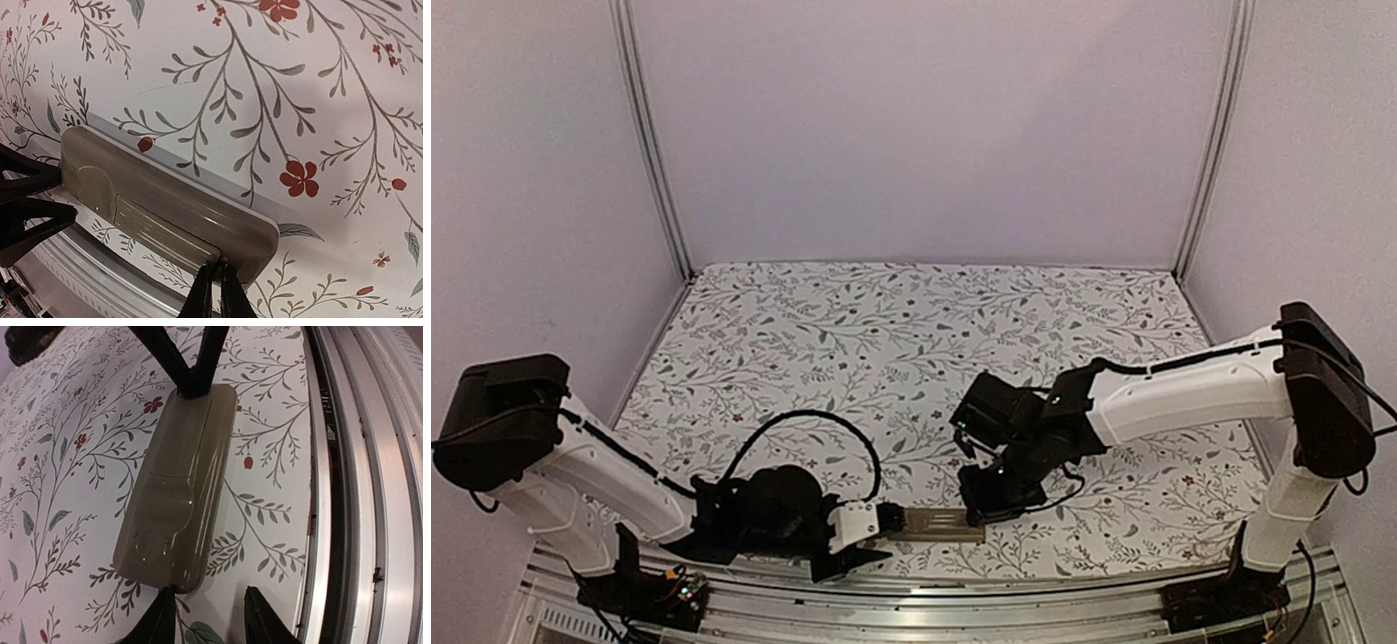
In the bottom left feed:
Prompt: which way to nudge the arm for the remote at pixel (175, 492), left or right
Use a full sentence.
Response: To grasp the remote at pixel (175, 492), the jaws have to slide left.

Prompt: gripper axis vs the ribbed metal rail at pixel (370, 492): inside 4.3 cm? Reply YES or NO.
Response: NO.

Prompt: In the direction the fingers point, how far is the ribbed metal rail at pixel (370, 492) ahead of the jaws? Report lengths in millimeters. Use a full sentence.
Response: To be level with the ribbed metal rail at pixel (370, 492), the gripper must still advance 35 mm.

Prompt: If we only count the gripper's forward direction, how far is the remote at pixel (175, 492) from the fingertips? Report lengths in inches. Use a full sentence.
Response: Projected onto the approach axis, the distance from the fingertips to the remote at pixel (175, 492) comes to 1.3 in.

